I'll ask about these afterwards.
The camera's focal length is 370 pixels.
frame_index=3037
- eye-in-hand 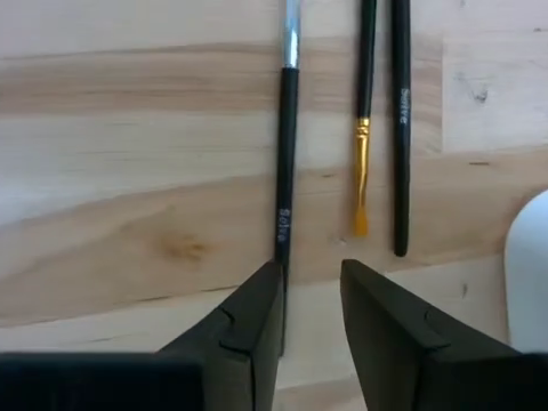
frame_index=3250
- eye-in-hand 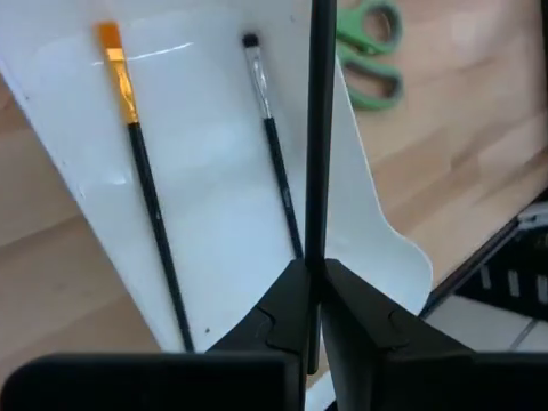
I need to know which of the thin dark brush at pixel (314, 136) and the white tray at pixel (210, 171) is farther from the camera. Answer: The white tray.
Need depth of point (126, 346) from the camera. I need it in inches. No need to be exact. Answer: 8 inches.
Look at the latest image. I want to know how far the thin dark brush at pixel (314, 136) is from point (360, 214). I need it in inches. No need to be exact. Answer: 6 inches.
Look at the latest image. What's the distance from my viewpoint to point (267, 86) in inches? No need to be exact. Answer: 9 inches.
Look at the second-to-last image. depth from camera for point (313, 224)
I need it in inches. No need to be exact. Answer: 5 inches.
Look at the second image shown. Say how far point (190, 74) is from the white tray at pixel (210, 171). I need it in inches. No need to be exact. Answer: 2 inches.
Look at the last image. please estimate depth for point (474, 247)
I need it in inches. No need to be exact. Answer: 15 inches.
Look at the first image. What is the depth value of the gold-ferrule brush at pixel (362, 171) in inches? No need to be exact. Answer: 5 inches.
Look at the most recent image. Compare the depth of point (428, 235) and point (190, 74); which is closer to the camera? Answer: Point (190, 74).
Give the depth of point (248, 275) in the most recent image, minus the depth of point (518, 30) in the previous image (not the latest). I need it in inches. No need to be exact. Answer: 4 inches.
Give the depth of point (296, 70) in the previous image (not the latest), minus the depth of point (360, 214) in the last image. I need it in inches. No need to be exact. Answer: -5 inches.
